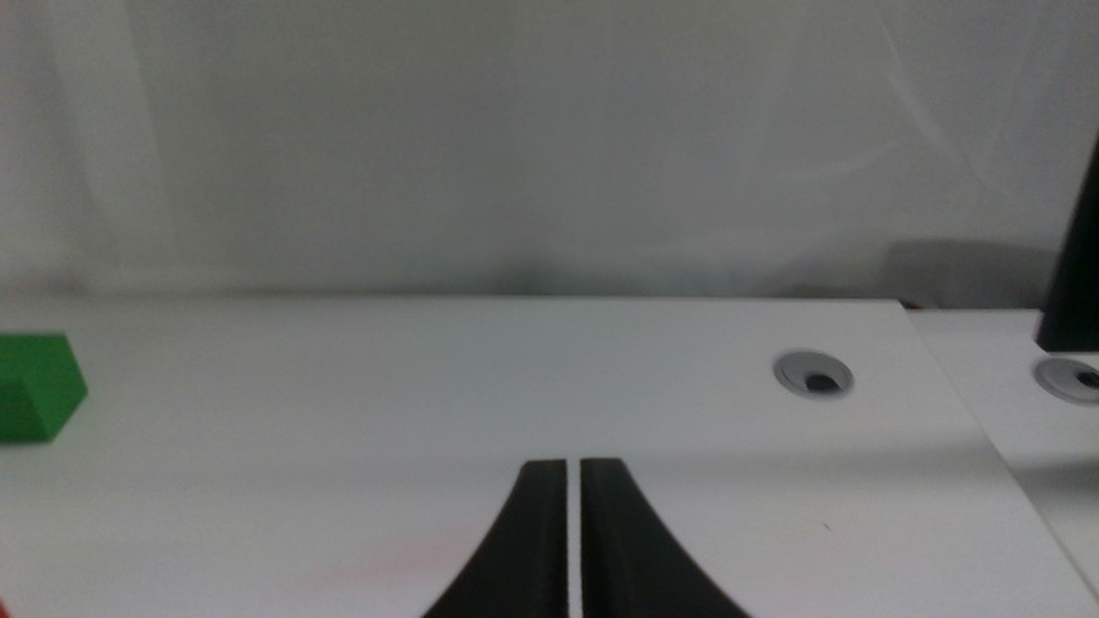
Input: How far are the round grey grommet @ (814, 376) and the green cube @ (43, 388) from each other?
Output: Straight line: 0.524 m.
Input: Planning a pinch grasp on the round grey grommet @ (814, 376): how wide is it?
Output: 0.057 m, roughly.
Input: Range to the green cube @ (43, 388)?
Output: I'd estimate 0.500 m.
